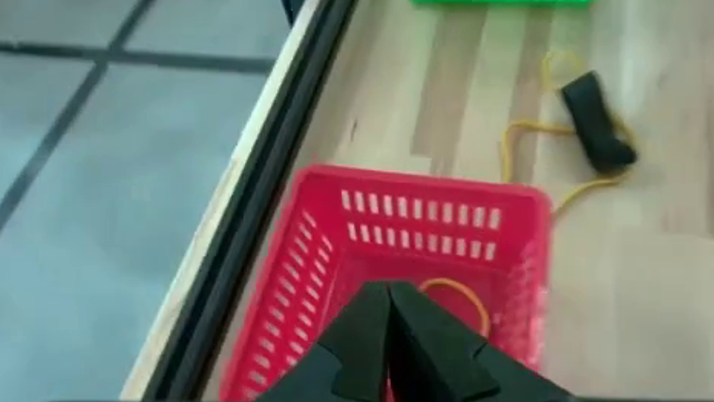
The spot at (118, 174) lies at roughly 1564 millimetres from the camera.
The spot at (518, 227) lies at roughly 221 millimetres from the camera.
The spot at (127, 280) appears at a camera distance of 1349 millimetres.
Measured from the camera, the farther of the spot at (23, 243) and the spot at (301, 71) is the spot at (23, 243).
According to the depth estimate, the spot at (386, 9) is 375 millimetres from the camera.
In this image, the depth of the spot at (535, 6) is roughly 348 millimetres.
